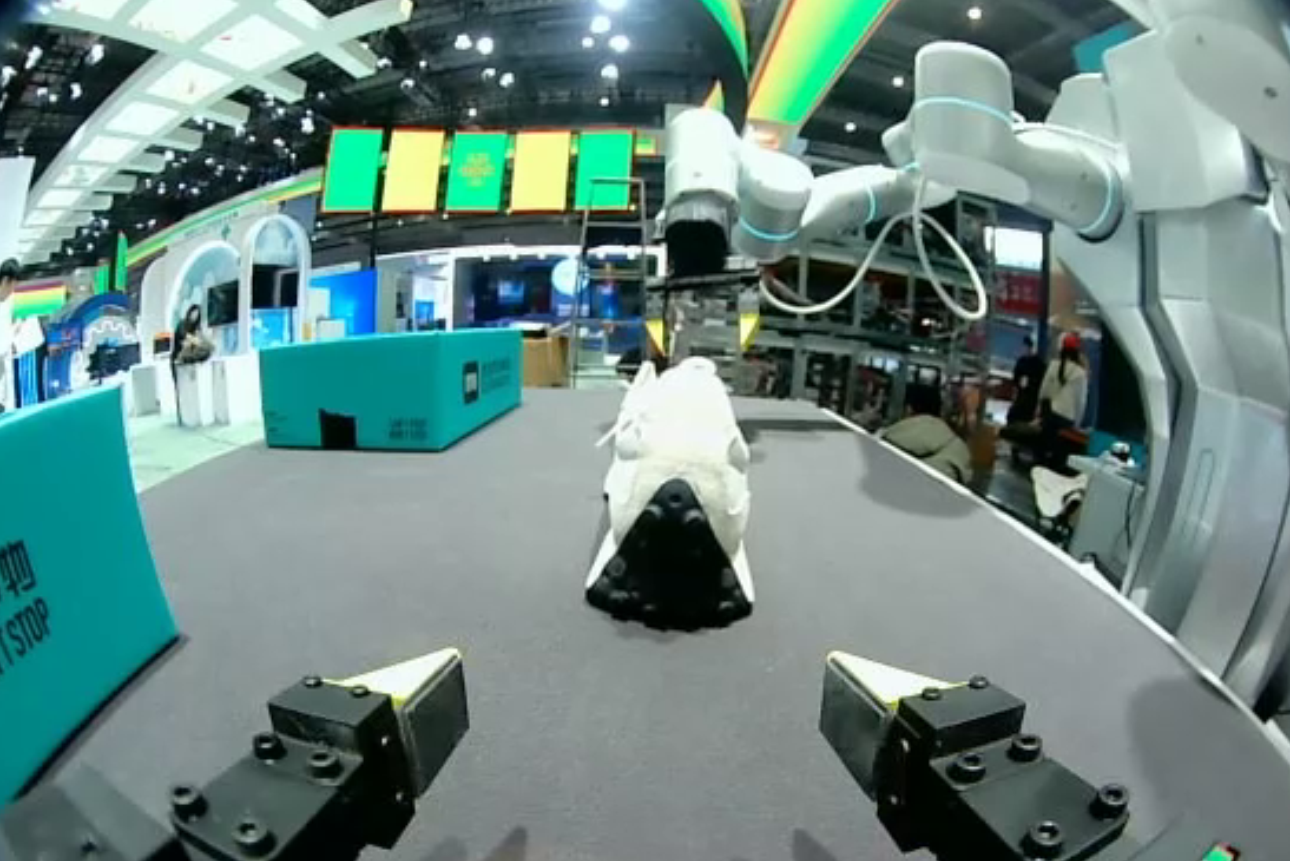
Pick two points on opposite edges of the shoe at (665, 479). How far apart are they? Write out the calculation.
Actual span ~ 12.8 cm
Edges: (662, 377), (671, 626)
Apparent span = sqrt((671 - 662)**2 + (626 - 377)**2) = 249 px
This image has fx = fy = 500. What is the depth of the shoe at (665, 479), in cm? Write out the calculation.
Distance from the camera = focal length * actual span / apparent span = 500 * 12.8 / 249 = 25.7 cm
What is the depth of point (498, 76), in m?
4.530
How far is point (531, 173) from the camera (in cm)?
502.9
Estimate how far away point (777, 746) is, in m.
0.171
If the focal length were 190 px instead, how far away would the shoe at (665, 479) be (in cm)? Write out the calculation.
Distance from the camera = focal length * actual span / apparent span = 190 * 12.8 / 249 = 9.8 cm
